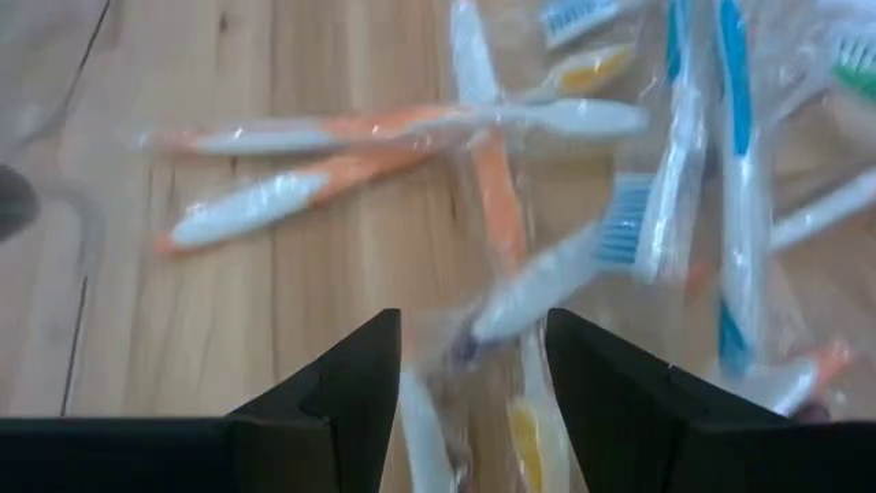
gripper tip distance to the toothbrush at (x=597, y=121):
76mm
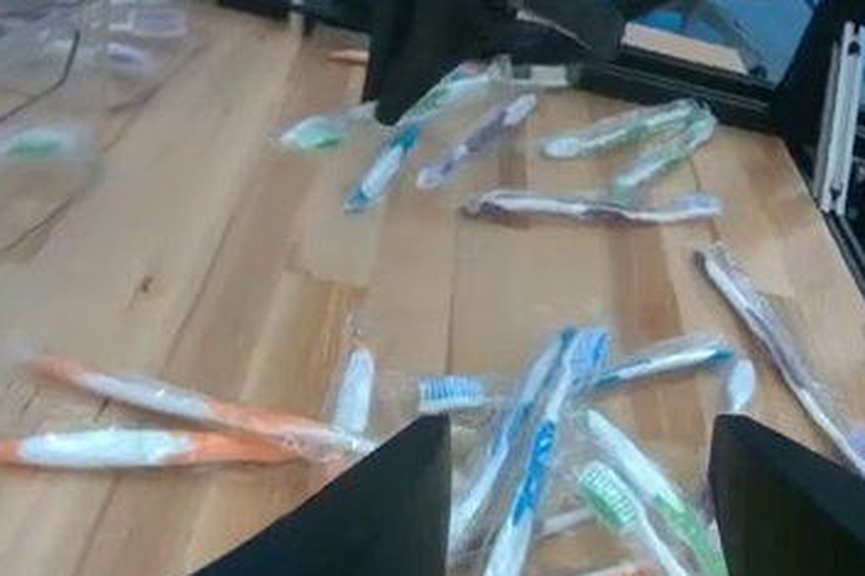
gripper tip distance to the toothbrush at (x=611, y=501):
206mm
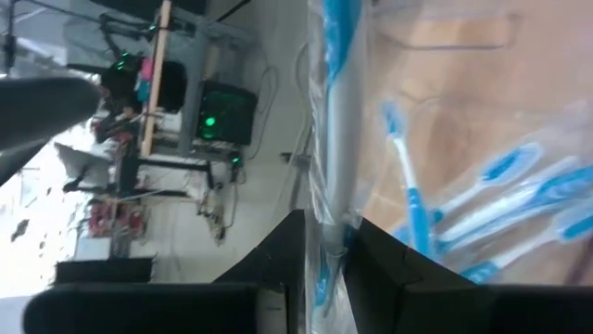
gripper tip distance to the blue-and-white toothbrush at (x=571, y=227):
117mm
